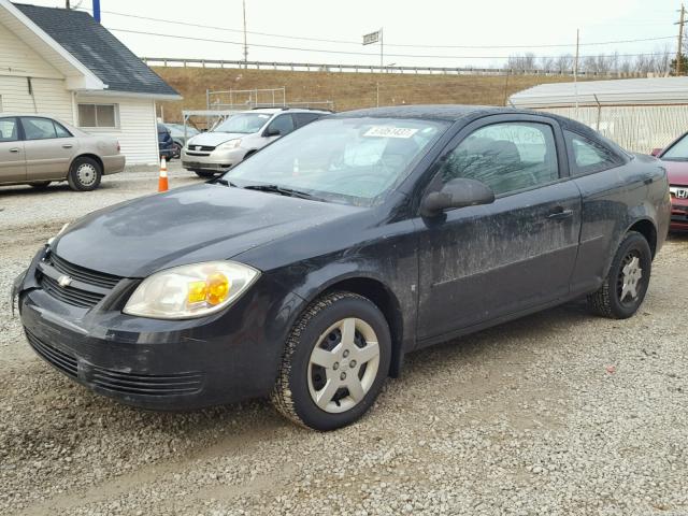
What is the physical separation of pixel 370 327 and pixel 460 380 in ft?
3.10

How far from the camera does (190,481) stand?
2906mm

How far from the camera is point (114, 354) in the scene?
2.87 metres

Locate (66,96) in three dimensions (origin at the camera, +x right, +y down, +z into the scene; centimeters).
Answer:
(-819, -477, 2003)

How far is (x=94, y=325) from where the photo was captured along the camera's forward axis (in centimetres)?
292

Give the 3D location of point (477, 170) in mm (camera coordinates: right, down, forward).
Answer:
(797, -522, 4047)

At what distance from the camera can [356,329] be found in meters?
3.36

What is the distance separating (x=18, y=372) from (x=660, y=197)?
4801 mm

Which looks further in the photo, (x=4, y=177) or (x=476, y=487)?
(x=4, y=177)

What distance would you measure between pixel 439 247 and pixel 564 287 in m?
1.35

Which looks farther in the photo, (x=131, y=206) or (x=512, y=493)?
(x=131, y=206)

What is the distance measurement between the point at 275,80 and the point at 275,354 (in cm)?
6512

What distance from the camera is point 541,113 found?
4.74 meters

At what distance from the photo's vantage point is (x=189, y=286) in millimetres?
2918

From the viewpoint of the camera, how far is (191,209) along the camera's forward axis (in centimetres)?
369

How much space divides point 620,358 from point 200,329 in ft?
9.50

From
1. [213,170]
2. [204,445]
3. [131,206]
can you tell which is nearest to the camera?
[204,445]

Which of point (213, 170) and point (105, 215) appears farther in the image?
point (213, 170)

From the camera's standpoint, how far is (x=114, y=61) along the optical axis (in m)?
22.0

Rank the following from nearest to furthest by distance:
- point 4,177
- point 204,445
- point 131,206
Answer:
point 204,445 < point 131,206 < point 4,177

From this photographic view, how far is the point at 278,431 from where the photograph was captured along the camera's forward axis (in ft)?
11.0

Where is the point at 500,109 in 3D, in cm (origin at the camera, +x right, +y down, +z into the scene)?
(101, -96, 440)

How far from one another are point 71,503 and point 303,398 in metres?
1.06
